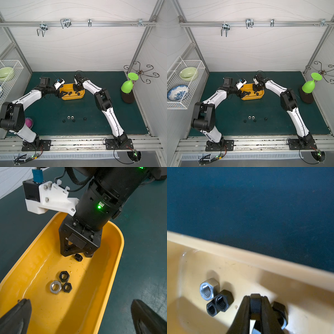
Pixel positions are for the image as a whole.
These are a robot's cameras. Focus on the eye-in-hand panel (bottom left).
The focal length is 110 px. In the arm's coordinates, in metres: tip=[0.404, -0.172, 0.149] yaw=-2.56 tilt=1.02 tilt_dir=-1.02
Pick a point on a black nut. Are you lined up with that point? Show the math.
Black nut: pixel (78, 257)
Where the gripper would land, going straight down: (78, 310)
Gap right in the image ~ -0.002 m
Gap up in the image ~ 0.099 m
Image right, in the arm's axes = (cos(yaw), sin(yaw)) = (cos(-2.56), sin(-2.56)) = (-0.836, -0.549)
Image up, in the arm's axes = (-sin(yaw), cos(yaw)) = (0.549, -0.836)
Move = gap right * image right + gap up * image up = -0.002 * (-0.836, -0.549) + 0.099 * (0.549, -0.836) = (0.056, -0.082) m
New position = tip + move = (0.404, -0.172) + (0.056, -0.082) = (0.460, -0.254) m
Distance to move = sqrt(0.056**2 + (-0.082)**2) = 0.099 m
Lined up (within 0.02 m)? 0.099 >= 0.02, so no
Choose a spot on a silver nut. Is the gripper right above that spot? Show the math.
Silver nut: pixel (55, 287)
Where the gripper would land, going straight down: (78, 310)
Gap right in the image ~ -0.048 m
Gap up in the image ~ 0.040 m
Image right, in the arm's axes = (cos(yaw), sin(yaw)) = (cos(-2.56), sin(-2.56)) = (-0.836, -0.549)
Image up, in the arm's axes = (-sin(yaw), cos(yaw)) = (0.549, -0.836)
Move = gap right * image right + gap up * image up = -0.048 * (-0.836, -0.549) + 0.040 * (0.549, -0.836) = (0.062, -0.007) m
New position = tip + move = (0.404, -0.172) + (0.062, -0.007) = (0.466, -0.179) m
Distance to move = sqrt(0.062**2 + (-0.007)**2) = 0.062 m
Lined up (within 0.02 m)? 0.062 >= 0.02, so no
